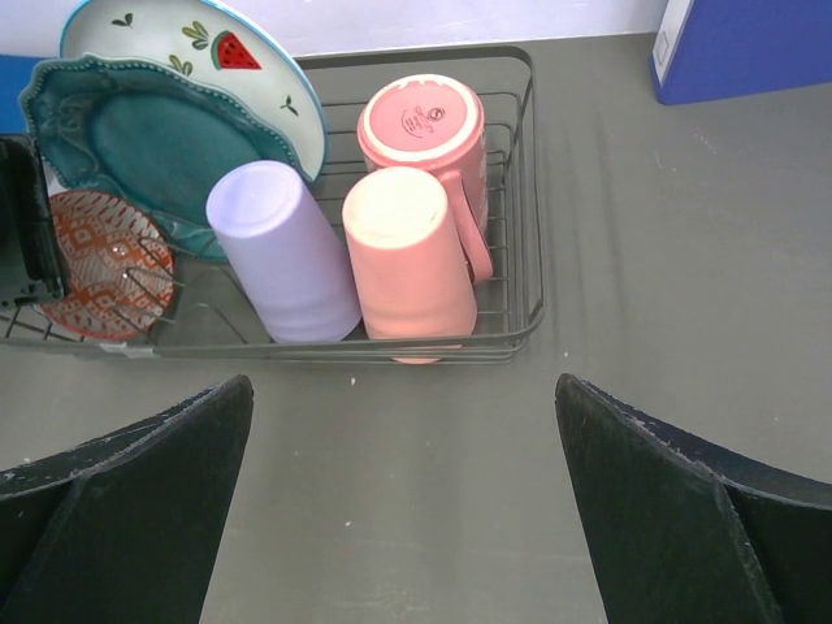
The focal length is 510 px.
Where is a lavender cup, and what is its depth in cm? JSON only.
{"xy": [280, 254], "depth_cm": 30.6}
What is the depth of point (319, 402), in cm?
40.4
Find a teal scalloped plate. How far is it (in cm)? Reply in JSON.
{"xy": [130, 143], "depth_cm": 36.7}
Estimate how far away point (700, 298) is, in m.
0.40
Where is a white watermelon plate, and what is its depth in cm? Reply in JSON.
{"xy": [195, 46], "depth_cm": 36.7}
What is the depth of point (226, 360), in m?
0.43
